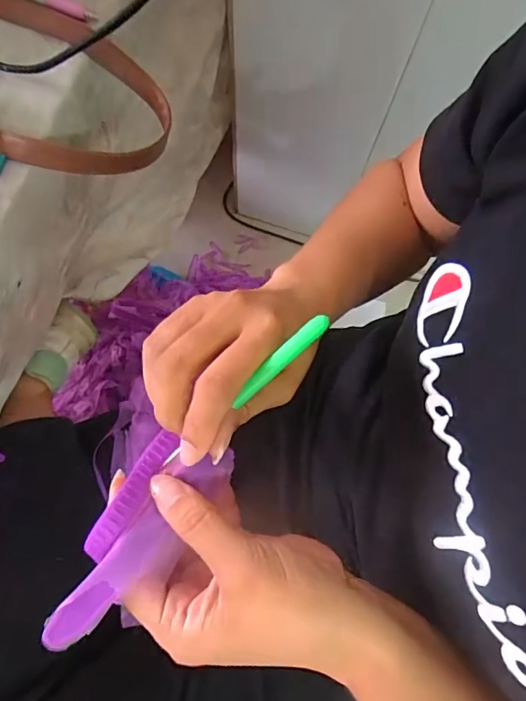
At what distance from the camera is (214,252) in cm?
111.5

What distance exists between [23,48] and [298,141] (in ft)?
1.704

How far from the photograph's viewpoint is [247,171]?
909 mm

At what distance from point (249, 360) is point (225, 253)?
3.092 ft

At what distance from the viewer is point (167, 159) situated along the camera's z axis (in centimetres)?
68.7

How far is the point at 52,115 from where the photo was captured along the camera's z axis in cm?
35.4

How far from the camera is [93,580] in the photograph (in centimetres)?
20.4

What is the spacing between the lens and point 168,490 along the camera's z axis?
223 millimetres

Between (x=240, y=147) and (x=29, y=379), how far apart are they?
60.4 centimetres

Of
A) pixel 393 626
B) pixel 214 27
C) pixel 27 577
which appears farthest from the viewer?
pixel 214 27

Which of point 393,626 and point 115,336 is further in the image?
point 115,336

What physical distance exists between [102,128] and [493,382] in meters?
0.404

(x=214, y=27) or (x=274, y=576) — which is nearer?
(x=274, y=576)

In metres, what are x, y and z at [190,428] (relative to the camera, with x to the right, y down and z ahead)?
(-0.034, 0.037, 0.214)

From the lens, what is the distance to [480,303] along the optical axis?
0.791 ft

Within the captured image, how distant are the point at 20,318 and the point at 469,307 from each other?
0.347m

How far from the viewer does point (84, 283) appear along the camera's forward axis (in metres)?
0.586

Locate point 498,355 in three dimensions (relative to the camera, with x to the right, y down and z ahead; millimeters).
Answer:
(114, 2, 227)

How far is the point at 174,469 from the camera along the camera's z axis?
0.234 metres

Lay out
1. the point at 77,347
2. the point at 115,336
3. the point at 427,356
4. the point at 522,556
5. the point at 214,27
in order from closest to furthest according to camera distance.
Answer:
the point at 522,556 < the point at 427,356 < the point at 77,347 < the point at 214,27 < the point at 115,336

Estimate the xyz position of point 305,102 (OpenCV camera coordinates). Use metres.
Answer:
(0.067, -0.396, 0.731)

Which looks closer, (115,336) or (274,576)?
(274,576)

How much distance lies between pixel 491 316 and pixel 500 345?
0.053 ft
